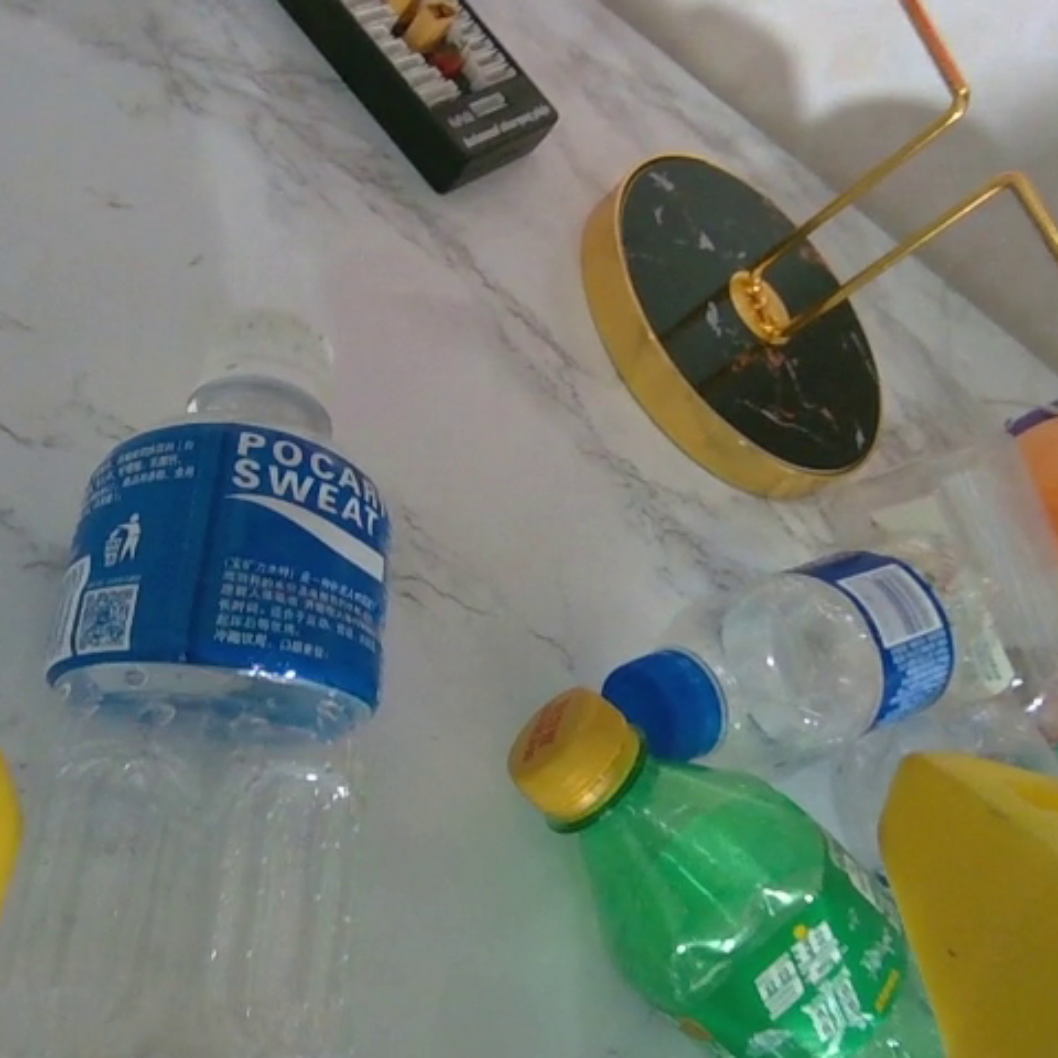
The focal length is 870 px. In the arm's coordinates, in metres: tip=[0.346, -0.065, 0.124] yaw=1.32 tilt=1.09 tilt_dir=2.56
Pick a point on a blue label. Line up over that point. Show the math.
Blue label: pixel (230, 549)
Where the gripper would land: (168, 870)
Offset right in the image ≈ -0.014 m (measured parallel to the ground, though from here the point appears right of the landing spot)
Offset up in the image ≈ 0.046 m
Image right, in the arm's axes = (cos(yaw), sin(yaw)) = (cos(1.32), sin(1.32)) = (0.248, 0.969)
Image up, in the arm's axes = (-sin(yaw), cos(yaw)) = (-0.969, 0.248)
Move = offset right × image right + offset up × image up = -0.014 × (0.248, 0.969) + 0.046 × (-0.969, 0.248) = (-0.048, -0.002) m
Goal = tip + move = (0.346, -0.065) + (-0.048, -0.002) = (0.298, -0.067) m
Distance to move = √((-0.048)² + (-0.002)²) = 0.048 m
Lined up to begin with (within 0.02 m)? 0.048 ≥ 0.02, so no
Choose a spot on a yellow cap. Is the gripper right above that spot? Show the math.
Yellow cap: pixel (571, 754)
Where the gripper would land: (168, 870)
Offset right in the image ≈ 0.076 m
Offset up in the image ≈ 0.027 m
Image right, in the arm's axes = (cos(yaw), sin(yaw)) = (cos(1.32), sin(1.32)) = (0.248, 0.969)
Image up, in the arm's axes = (-sin(yaw), cos(yaw)) = (-0.969, 0.248)
Move = offset right × image right + offset up × image up = 0.076 × (0.248, 0.969) + 0.027 × (-0.969, 0.248) = (-0.007, 0.080) m
Goal = tip + move = (0.346, -0.065) + (-0.007, 0.080) = (0.339, 0.015) m
Distance to move = √((-0.007)² + 0.080²) = 0.080 m
Lined up (within 0.02 m)? 0.080 ≥ 0.02, so no
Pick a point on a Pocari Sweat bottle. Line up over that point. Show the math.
Pocari Sweat bottle: pixel (175, 926)
Where the gripper would land: (168, 870)
Offset right in the image ≈ 0.003 m
Offset up in the image ≈ -0.011 m
Image right, in the arm's axes = (cos(yaw), sin(yaw)) = (cos(1.32), sin(1.32)) = (0.248, 0.969)
Image up, in the arm's axes = (-sin(yaw), cos(yaw)) = (-0.969, 0.248)
Move = offset right × image right + offset up × image up = 0.003 × (0.248, 0.969) + (-0.011) × (-0.969, 0.248) = (0.011, 0.000) m
Goal = tip + move = (0.346, -0.065) + (0.011, 0.000) = (0.357, -0.065) m
Distance to move = √(0.011² + 0.000²) = 0.011 m
Lined up to begin with (within 0.02 m)? 0.011 < 0.02, so yes
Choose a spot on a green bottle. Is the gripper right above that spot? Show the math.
Green bottle: pixel (748, 926)
Where the gripper would land: (168, 870)
Offset right in the image ≈ 0.116 m
Offset up in the image ≈ -0.009 m
Image right, in the arm's axes = (cos(yaw), sin(yaw)) = (cos(1.32), sin(1.32)) = (0.248, 0.969)
Image up, in the arm's axes = (-sin(yaw), cos(yaw)) = (-0.969, 0.248)
Move = offset right × image right + offset up × image up = 0.116 × (0.248, 0.969) + (-0.009) × (-0.969, 0.248) = (0.037, 0.110) m
Goal = tip + move = (0.346, -0.065) + (0.037, 0.110) = (0.383, 0.045) m
Distance to move = √(0.037² + 0.110²) = 0.116 m
Lined up (within 0.02 m)? 0.116 ≥ 0.02, so no
